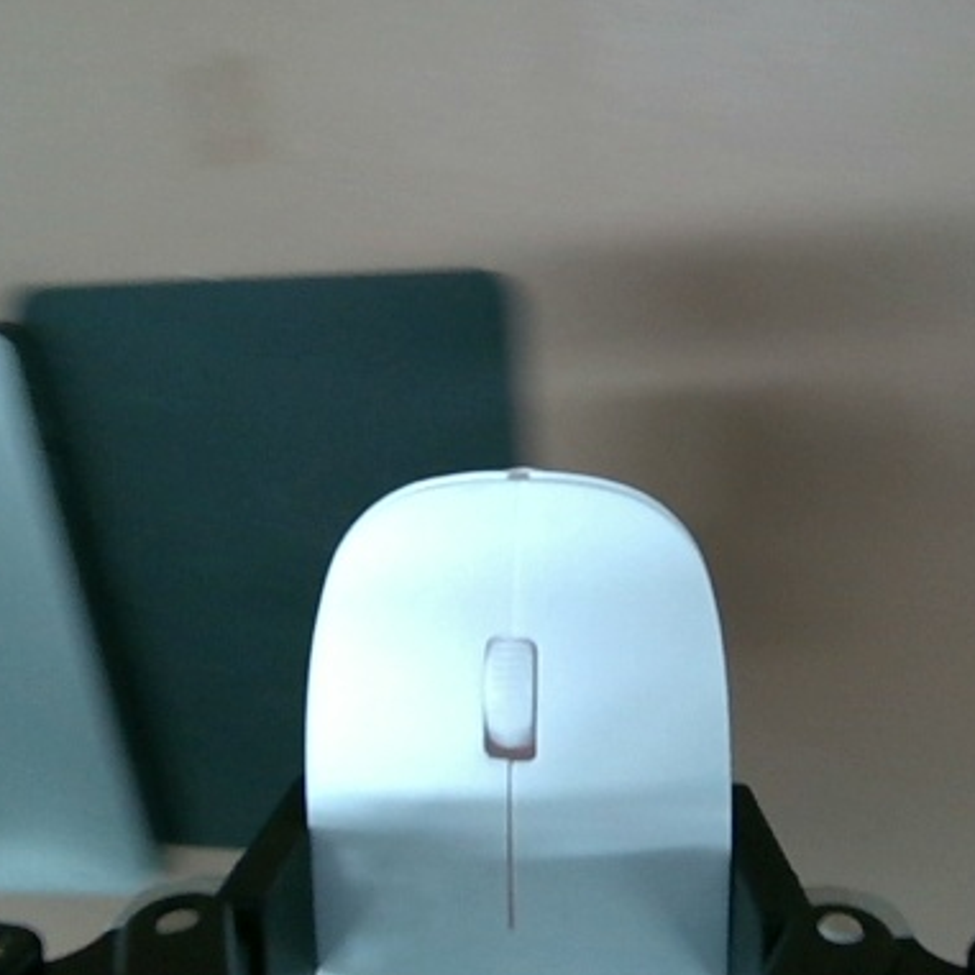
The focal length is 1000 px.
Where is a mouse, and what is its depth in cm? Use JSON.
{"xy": [518, 728], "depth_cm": 13.1}
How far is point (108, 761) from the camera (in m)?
0.342
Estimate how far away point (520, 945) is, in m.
0.131
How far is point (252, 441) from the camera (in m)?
0.309
